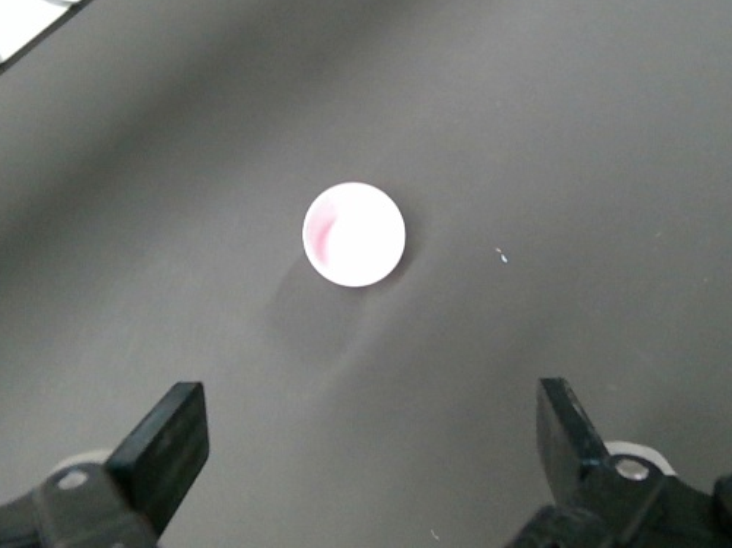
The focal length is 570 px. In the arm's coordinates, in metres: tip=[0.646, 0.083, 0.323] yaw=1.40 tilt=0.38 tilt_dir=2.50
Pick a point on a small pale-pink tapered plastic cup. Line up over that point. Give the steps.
Small pale-pink tapered plastic cup: pixel (354, 234)
Spot straight below the gripper: (331, 371)
Gap right in the image ≈ 0.014 m
Gap up in the image ≈ 0.108 m
Image right, in the arm's axes = (cos(yaw), sin(yaw)) = (cos(1.40), sin(1.40)) = (0.170, 0.985)
Image up, in the arm's axes = (-sin(yaw), cos(yaw)) = (-0.985, 0.170)
Move = gap right · image right + gap up · image up = 0.014 · (0.170, 0.985) + 0.108 · (-0.985, 0.170) = (-0.104, 0.032) m
Target = tip + move = (0.646, 0.083) + (-0.104, 0.032) = (0.542, 0.115) m
Distance to move = √((-0.104)² + 0.032²) = 0.109 m
Lined up to begin with (within 0.02 m)? 0.109 ≥ 0.02, so no
